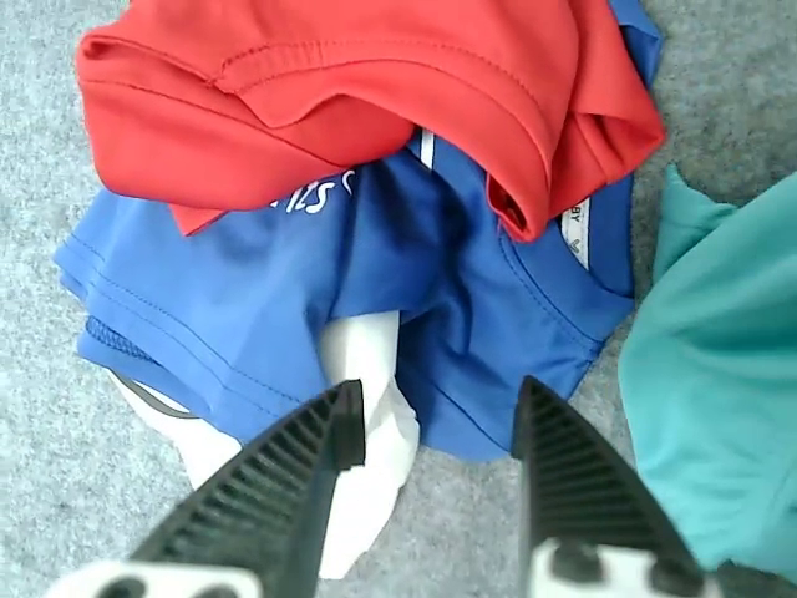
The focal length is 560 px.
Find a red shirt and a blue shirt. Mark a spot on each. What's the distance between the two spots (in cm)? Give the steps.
Red shirt: pixel (372, 86), depth ~ 17.0 cm
Blue shirt: pixel (411, 274), depth ~ 19.4 cm
Offset across the image ~ 5.7 cm
Depth offset = 19.4 - 17.0 = 2.4 cm
Total distance = sqrt(offset across the image**2 + depth offset**2) = sqrt(5.7**2 + 2.4**2) = 6.2 cm
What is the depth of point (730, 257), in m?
0.188
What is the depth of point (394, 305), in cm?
18.8
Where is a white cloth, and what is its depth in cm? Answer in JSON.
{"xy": [391, 451], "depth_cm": 20.1}
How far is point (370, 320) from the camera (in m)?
0.184
